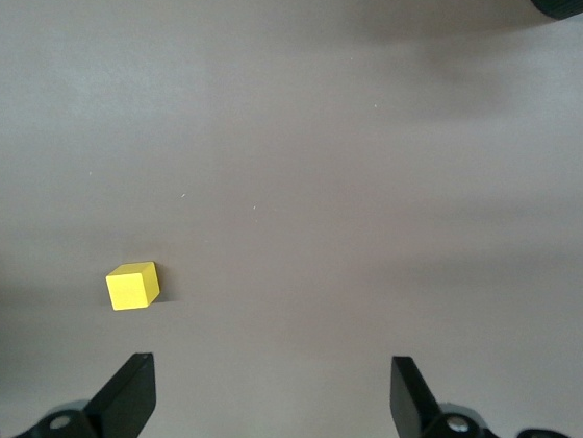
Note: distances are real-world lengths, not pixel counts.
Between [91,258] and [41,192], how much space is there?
0.370 ft

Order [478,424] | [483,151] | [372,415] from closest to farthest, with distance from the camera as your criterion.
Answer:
[478,424] < [483,151] < [372,415]

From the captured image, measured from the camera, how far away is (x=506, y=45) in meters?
0.49

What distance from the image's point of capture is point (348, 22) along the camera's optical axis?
19.62 inches

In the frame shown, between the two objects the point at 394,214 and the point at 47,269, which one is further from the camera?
the point at 47,269

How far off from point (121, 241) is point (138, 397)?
0.48 m

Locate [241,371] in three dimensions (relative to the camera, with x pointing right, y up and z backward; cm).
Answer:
(-7.7, -23.4, -61.9)

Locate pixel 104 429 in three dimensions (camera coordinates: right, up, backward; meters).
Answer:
(-0.053, -0.060, -0.116)

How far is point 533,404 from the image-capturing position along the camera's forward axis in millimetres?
608

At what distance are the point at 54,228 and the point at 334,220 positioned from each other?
0.40 metres

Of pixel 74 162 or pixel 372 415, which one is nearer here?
pixel 74 162

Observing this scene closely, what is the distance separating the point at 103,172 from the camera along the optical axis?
1.827 feet

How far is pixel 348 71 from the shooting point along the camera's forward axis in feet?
1.68

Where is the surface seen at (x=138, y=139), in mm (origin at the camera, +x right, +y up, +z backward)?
(-204, 107, -544)

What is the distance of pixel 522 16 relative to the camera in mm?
486

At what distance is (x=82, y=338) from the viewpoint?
2.028 feet

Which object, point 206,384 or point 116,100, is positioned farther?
point 206,384

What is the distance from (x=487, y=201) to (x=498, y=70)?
17.0 centimetres

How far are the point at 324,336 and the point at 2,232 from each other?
488 millimetres

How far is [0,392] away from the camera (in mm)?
648

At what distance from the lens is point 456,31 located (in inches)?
19.46

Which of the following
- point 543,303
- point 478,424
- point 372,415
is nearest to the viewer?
point 478,424

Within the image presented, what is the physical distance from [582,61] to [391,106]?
245 mm
